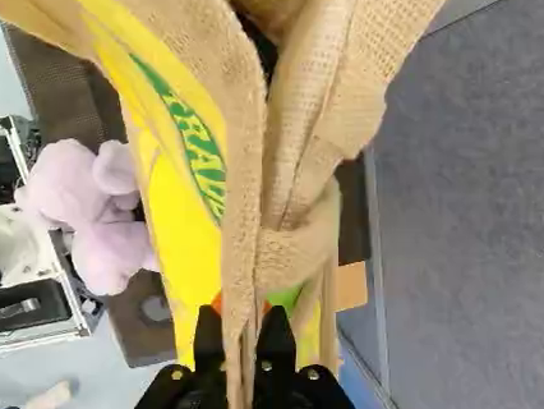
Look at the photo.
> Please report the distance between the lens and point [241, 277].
around 8.7cm
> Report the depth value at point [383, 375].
around 80.4cm
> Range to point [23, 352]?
around 118.0cm
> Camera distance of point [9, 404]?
around 120.2cm
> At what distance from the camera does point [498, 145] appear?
around 38.5cm
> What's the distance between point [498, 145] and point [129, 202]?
around 53.6cm
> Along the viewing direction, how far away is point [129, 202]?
around 52.9cm
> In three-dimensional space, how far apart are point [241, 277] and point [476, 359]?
around 54.5cm
